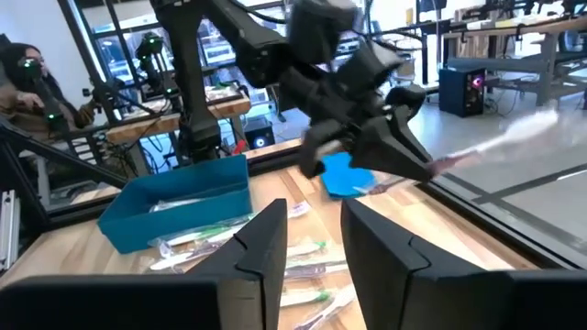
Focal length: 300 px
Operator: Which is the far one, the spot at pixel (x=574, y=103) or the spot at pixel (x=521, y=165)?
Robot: spot at pixel (x=574, y=103)
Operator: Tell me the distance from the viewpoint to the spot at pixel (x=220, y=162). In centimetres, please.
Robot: 64
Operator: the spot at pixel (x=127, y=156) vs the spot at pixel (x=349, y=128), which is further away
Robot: spot at pixel (x=127, y=156)
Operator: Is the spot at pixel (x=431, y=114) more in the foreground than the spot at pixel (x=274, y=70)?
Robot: no
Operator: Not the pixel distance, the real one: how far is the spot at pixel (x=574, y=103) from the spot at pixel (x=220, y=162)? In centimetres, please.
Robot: 350
